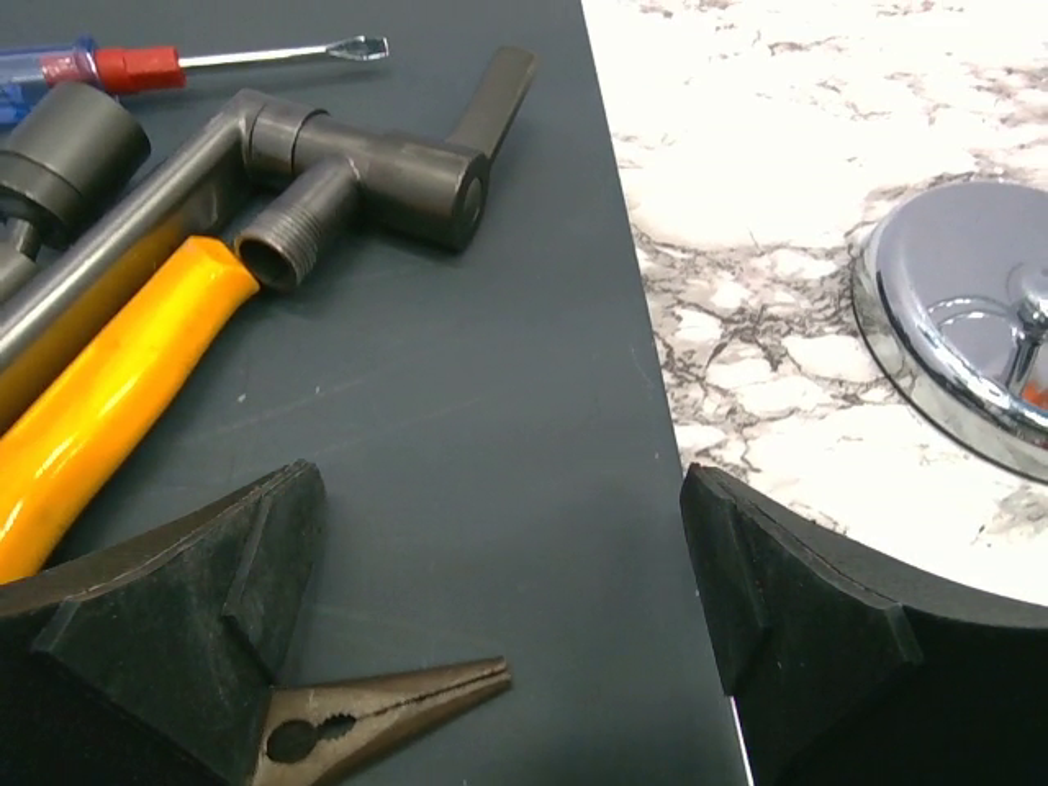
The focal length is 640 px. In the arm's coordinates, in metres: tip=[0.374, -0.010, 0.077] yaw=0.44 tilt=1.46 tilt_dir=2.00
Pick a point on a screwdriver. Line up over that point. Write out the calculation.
Screwdriver: pixel (35, 69)
Where the gripper would land: (496, 512)
Error right in the image ≈ -0.157 m
Error up in the image ≈ 0.141 m
Image right, in the arm's axes = (cos(yaw), sin(yaw)) = (cos(0.44), sin(0.44)) = (0.905, 0.426)
Image up, in the arm's axes = (-sin(yaw), cos(yaw)) = (-0.426, 0.905)
Move = error right × image right + error up × image up = -0.157 × (0.905, 0.426) + 0.141 × (-0.426, 0.905) = (-0.202, 0.061) m
New position = tip + move = (0.374, -0.010) + (-0.202, 0.061) = (0.172, 0.051) m
Distance to move = √((-0.202)² + 0.061²) = 0.211 m
Lined up to begin with (within 0.02 m)? 0.211 ≥ 0.02, so no
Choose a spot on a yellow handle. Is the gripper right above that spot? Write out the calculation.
Yellow handle: pixel (71, 441)
Where the gripper would land: (496, 512)
Error right in the image ≈ -0.097 m
Error up in the image ≈ 0.006 m
Image right, in the arm's axes = (cos(yaw), sin(yaw)) = (cos(0.44), sin(0.44)) = (0.905, 0.426)
Image up, in the arm's axes = (-sin(yaw), cos(yaw)) = (-0.426, 0.905)
Move = error right × image right + error up × image up = -0.097 × (0.905, 0.426) + 0.006 × (-0.426, 0.905) = (-0.090, -0.036) m
New position = tip + move = (0.374, -0.010) + (-0.090, -0.036) = (0.284, -0.046) m
Distance to move = √((-0.090)² + (-0.036)²) = 0.097 m
Lined up (within 0.02 m)? 0.097 ≥ 0.02, so no
